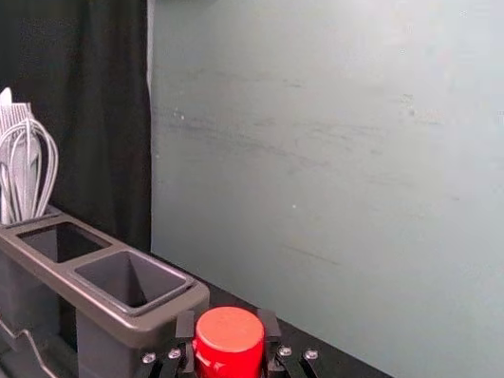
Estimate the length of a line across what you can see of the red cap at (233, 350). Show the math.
Real size ≈ 2.6 cm
Opposite edges: (194, 350), (264, 350)
Size in the image = 264 - 194 = 70 px
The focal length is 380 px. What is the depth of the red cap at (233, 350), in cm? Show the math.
Distance from the camera = focal length * real size / size in the image = 380 * 2.6 / 70 = 14.1 cm
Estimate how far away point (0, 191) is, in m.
0.86
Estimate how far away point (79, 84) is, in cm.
90.6
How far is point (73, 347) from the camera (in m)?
0.40
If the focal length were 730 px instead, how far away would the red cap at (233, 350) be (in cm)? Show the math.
Distance from the camera = focal length * real size / size in the image = 730 * 2.6 / 70 = 27.1 cm
